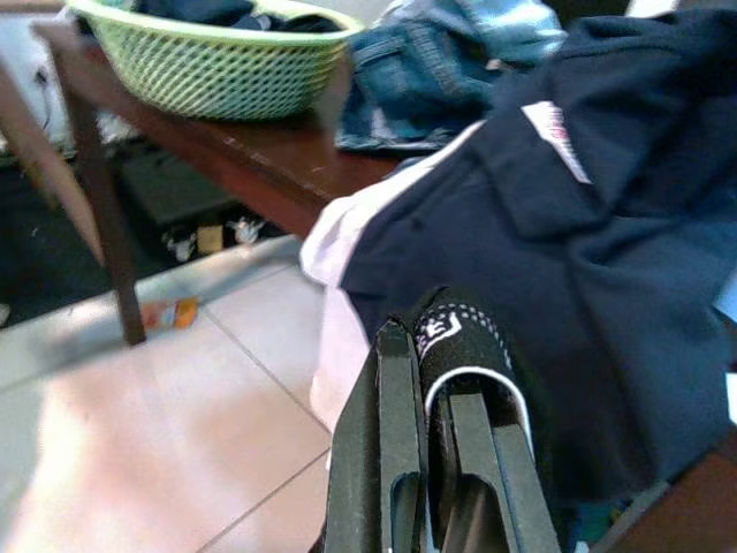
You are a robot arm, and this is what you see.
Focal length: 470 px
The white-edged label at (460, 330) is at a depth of 8.7 cm.
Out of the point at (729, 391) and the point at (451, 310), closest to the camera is the point at (451, 310).
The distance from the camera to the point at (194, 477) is 83.1 cm.
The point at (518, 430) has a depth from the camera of 7.1 cm.
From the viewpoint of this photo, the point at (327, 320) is 32.9 cm away.
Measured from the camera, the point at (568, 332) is 19.7 cm away.
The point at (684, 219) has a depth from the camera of 20.8 cm.
